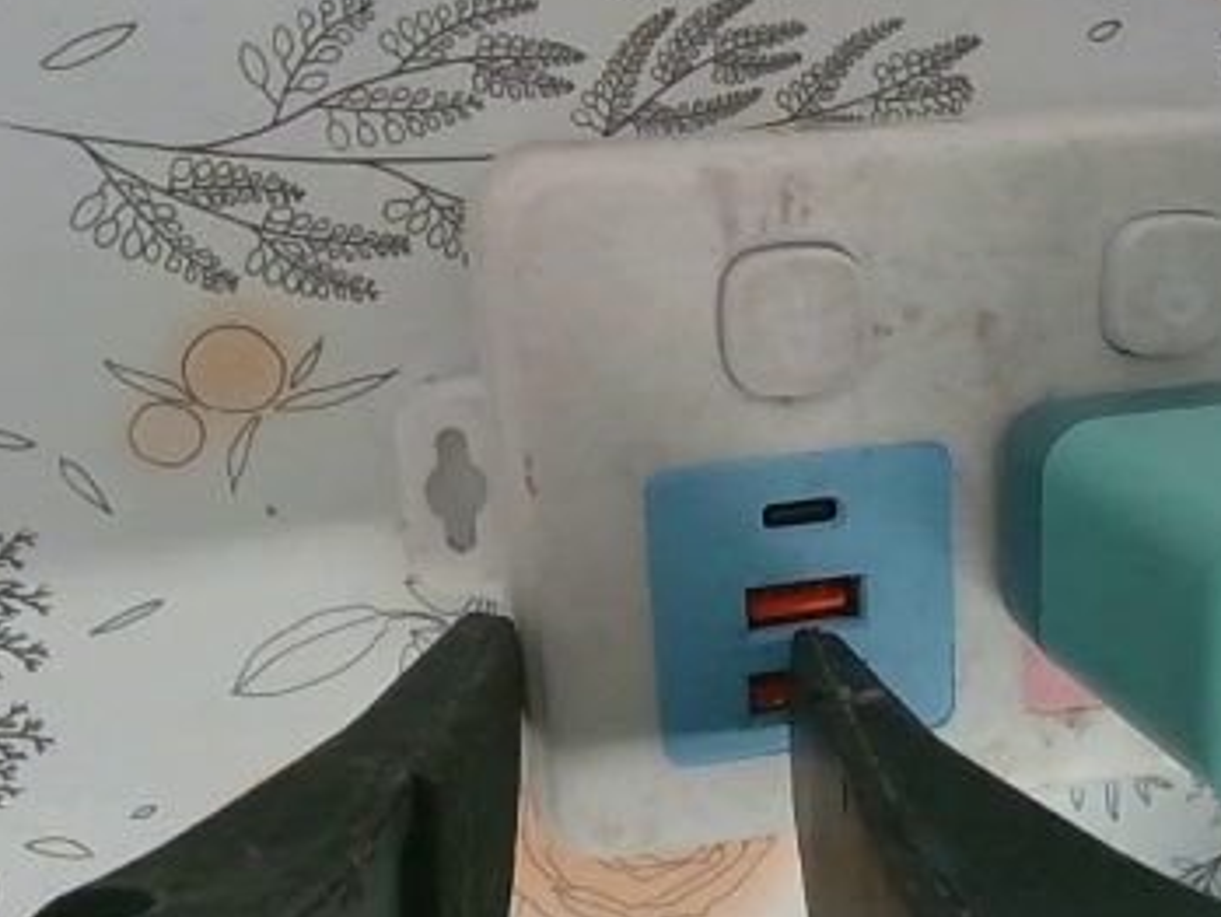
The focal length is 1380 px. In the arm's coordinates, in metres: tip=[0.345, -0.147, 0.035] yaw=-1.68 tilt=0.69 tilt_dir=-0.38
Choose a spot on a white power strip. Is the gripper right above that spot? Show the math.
White power strip: pixel (953, 274)
Going straight down, the gripper lands at: (651, 649)
Error right in the picture ≈ 0.032 m
Error up in the picture ≈ 0.040 m
Picture right, in the arm's axes = (cos(yaw), sin(yaw)) = (cos(-1.68), sin(-1.68)) = (-0.109, -0.994)
Picture up, in the arm's axes = (-sin(yaw), cos(yaw)) = (0.994, -0.109)
Move = error right · picture right + error up · picture up = 0.032 · (-0.109, -0.994) + 0.040 · (0.994, -0.109) = (0.036, -0.036) m
Target = tip + move = (0.345, -0.147) + (0.036, -0.036) = (0.381, -0.183) m
Length of the move = √(0.036² + (-0.036)²) = 0.051 m
Lined up (within 0.02 m)? 0.051 ≥ 0.02, so no
